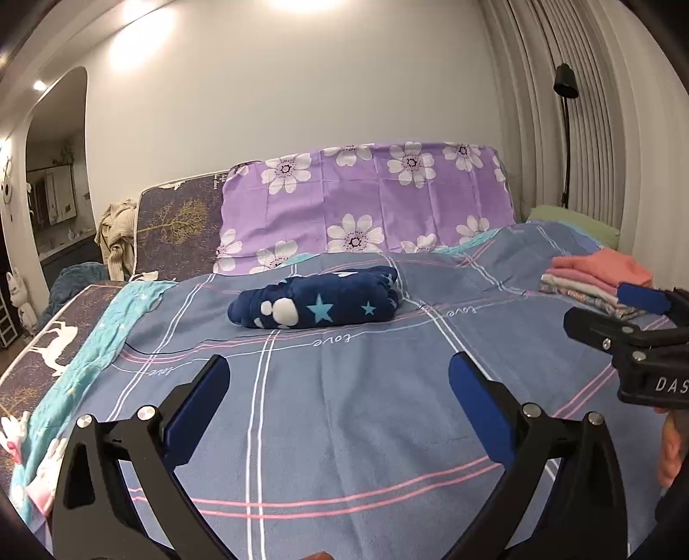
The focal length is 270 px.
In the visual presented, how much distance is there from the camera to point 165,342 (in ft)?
1.726

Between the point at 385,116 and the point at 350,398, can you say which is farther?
the point at 385,116

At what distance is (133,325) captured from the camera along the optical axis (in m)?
0.514

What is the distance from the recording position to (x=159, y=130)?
1.071 metres

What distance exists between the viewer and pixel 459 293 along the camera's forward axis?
694mm

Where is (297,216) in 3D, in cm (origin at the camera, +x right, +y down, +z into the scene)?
(-19.1, -27.5, 110.9)

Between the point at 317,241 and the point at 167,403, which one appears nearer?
the point at 167,403

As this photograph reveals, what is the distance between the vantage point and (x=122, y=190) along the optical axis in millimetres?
1112

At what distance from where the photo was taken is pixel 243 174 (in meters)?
1.145

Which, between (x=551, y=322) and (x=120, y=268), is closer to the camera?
(x=551, y=322)

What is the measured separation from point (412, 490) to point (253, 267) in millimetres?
979

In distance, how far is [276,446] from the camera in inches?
9.60

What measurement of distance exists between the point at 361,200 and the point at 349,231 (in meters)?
0.158

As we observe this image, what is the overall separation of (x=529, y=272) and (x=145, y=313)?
110.7 cm

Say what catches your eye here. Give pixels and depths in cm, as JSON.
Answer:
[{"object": "blue-grey plaid bed sheet", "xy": [345, 409], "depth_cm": 28.8}, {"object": "navy fleece star-print garment", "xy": [319, 304], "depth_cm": 51.7}]

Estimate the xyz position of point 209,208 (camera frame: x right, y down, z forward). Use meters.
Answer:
(-0.626, -0.340, 1.111)

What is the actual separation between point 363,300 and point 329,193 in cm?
75.4

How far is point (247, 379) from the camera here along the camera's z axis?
14.29 inches
